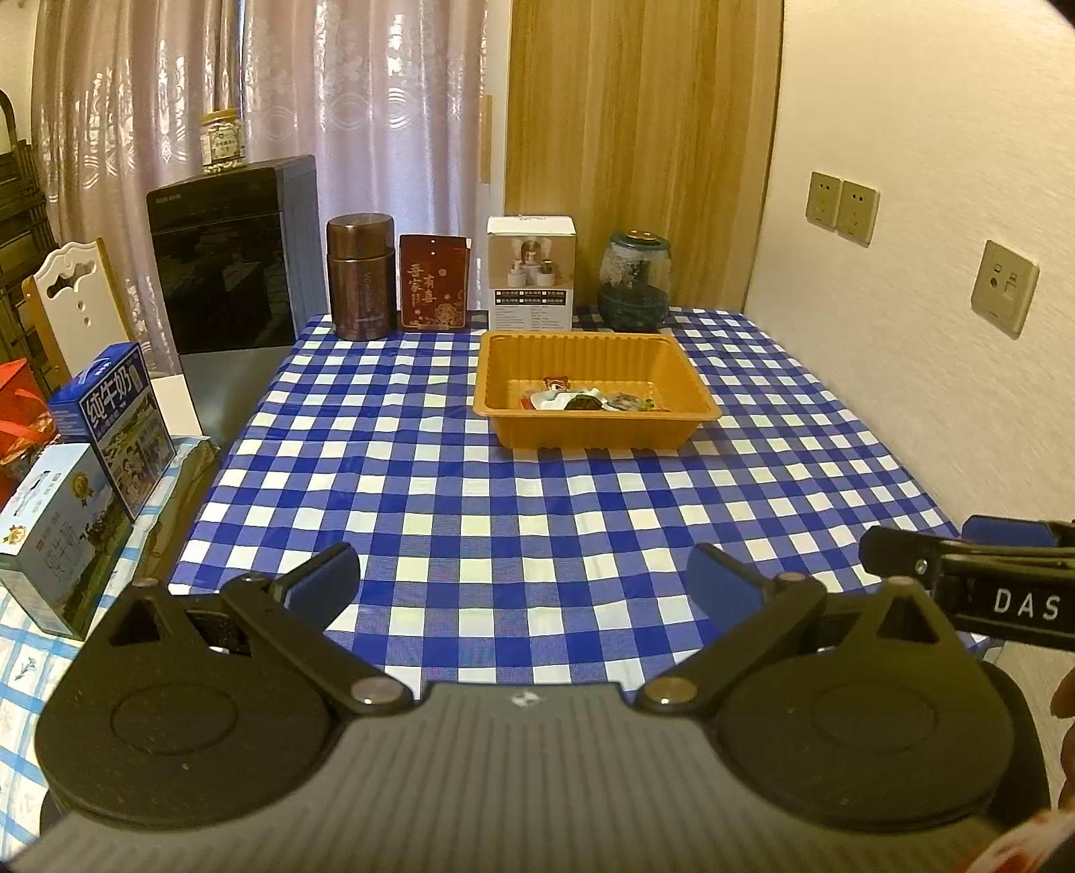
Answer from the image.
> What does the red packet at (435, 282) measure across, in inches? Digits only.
4.2
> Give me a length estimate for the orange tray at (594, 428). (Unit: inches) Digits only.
10.9
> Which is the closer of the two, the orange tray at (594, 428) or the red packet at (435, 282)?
orange tray
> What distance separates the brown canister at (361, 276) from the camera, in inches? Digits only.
28.9
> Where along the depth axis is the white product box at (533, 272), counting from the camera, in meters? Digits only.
0.743
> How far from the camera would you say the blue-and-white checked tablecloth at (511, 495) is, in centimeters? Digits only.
51.1
